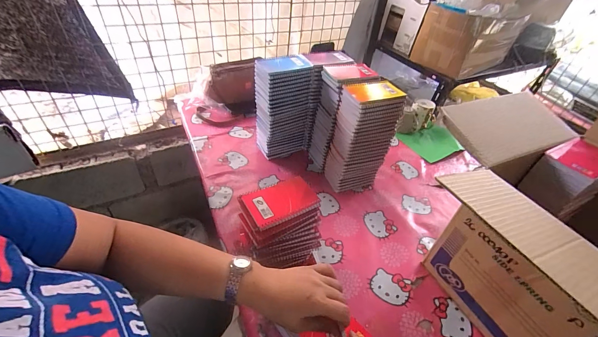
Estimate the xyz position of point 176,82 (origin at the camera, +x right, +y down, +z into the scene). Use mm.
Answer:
(-482, -336, 1087)

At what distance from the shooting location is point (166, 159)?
1.20 metres

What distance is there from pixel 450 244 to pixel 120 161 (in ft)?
3.84

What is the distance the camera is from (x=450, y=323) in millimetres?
552

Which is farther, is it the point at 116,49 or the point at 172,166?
the point at 172,166

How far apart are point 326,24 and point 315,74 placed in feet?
2.08

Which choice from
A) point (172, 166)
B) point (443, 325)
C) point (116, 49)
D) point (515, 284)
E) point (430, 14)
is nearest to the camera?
point (515, 284)

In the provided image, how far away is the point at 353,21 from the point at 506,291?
47.31 inches

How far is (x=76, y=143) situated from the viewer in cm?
103.0

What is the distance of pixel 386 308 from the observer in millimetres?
565

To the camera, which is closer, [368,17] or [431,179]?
[431,179]

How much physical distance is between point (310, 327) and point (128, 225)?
28.0 cm

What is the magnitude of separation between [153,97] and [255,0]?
20.88 inches

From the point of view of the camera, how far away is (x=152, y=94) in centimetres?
105.6

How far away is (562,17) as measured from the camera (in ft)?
4.21

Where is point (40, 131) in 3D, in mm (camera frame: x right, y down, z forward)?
(-885, -126, 951)

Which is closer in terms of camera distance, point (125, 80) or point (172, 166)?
point (125, 80)

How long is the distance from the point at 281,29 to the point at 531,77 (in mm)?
1308

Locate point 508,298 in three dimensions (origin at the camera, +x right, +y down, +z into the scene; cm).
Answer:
(35.3, 21.9, 46.7)

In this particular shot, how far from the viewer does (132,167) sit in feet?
3.71

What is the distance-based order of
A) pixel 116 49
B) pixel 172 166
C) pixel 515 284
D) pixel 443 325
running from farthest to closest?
pixel 172 166 → pixel 116 49 → pixel 443 325 → pixel 515 284

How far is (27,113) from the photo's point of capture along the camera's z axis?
90.3 centimetres

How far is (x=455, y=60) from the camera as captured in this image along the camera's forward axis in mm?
1008
